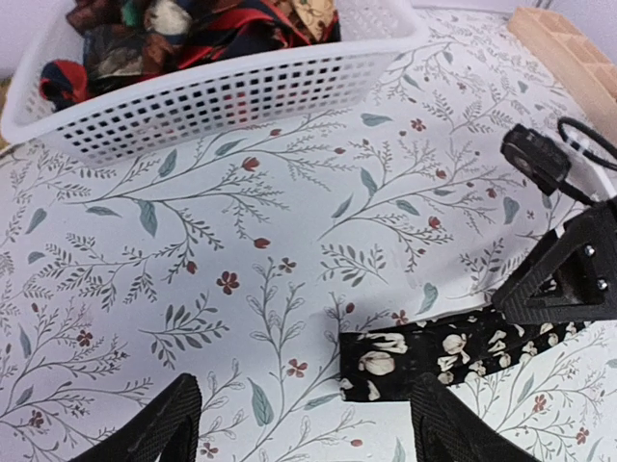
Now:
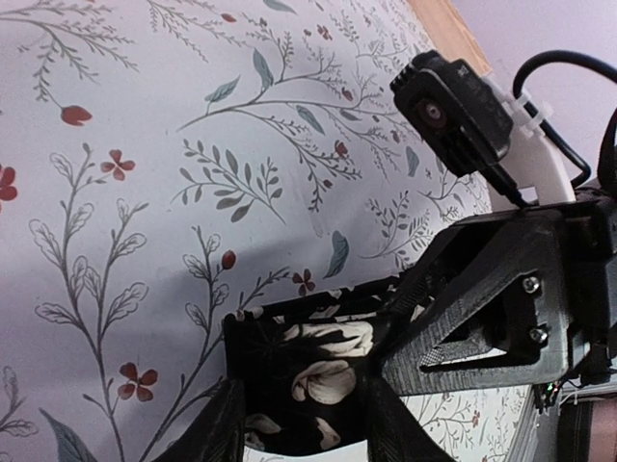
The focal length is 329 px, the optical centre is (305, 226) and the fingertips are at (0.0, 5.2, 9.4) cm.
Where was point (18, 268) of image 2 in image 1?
[242, 316]
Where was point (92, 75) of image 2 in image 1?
[265, 219]
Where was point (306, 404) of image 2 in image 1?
[364, 373]
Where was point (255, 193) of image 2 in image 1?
[367, 268]
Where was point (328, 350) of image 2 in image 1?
[376, 346]
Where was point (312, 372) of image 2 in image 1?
[368, 356]
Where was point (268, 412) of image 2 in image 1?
[348, 376]
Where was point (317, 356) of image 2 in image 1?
[371, 348]
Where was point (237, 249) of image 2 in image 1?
[355, 301]
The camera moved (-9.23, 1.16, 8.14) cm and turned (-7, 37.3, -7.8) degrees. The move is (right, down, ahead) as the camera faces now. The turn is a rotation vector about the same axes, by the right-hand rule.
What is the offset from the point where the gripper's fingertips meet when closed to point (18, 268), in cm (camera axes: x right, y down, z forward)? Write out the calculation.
Match in image 1: (242, 316)
Lens distortion: too large to triangulate
Depth ≈ 7.4 cm
Right of the camera ≈ -8.8 cm
Down from the camera ≈ 1.3 cm
From the fingertips = (right, down, depth) − fingertips = (-8.8, 1.3, 7.4) − (0.0, 5.2, 9.4) = (-8.8, -3.9, -2.0) cm
Between the fingers? no
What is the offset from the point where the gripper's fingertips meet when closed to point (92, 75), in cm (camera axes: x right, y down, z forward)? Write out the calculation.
Match in image 1: (265, 219)
Lens distortion: too large to triangulate
Depth ≈ 10.3 cm
Right of the camera ≈ -8.5 cm
Down from the camera ≈ -6.0 cm
From the fingertips = (right, down, depth) − fingertips = (-8.5, -6.0, 10.3) − (0.0, 5.2, 9.4) = (-8.5, -11.2, 0.9) cm
Between the fingers? no
